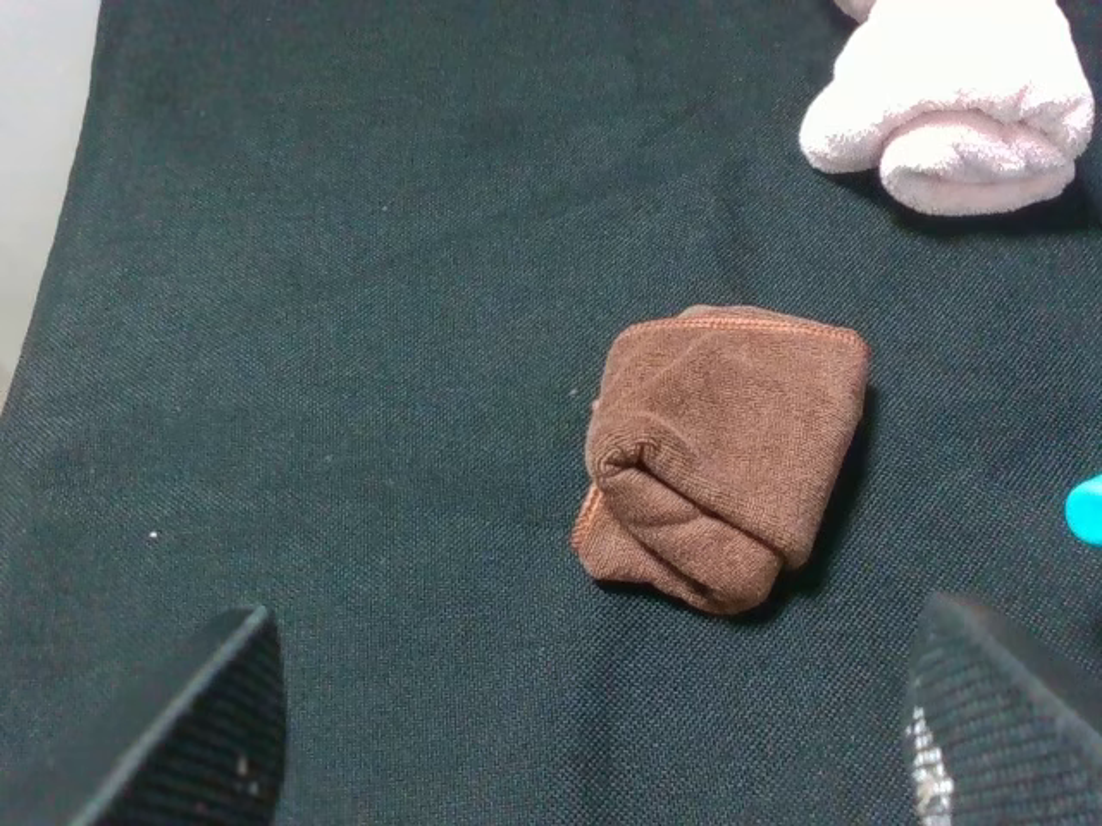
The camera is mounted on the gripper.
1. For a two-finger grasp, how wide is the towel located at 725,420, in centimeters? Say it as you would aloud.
Nine centimetres
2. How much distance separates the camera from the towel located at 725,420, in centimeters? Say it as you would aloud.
Thirty-seven centimetres
